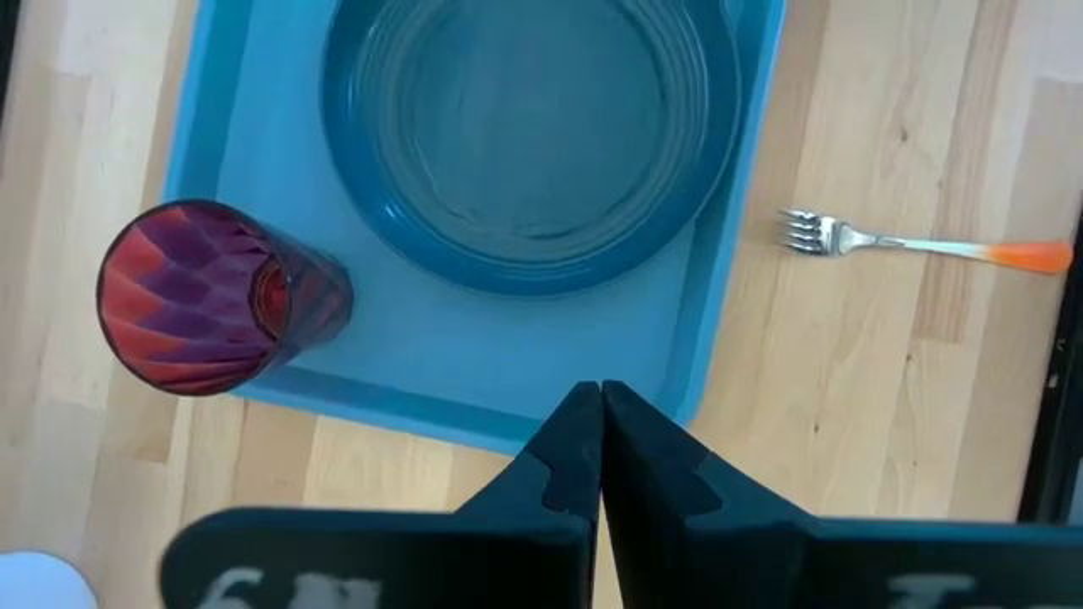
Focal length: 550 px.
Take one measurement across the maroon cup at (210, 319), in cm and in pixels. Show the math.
True span ≈ 8.9 cm
Opposite edges: (172, 393), (260, 223)
Apparent span = √((260 - 172)² + (393 - 223)²) = 191 px
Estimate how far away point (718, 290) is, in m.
0.34
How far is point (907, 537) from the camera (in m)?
0.04
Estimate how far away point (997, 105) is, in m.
0.35
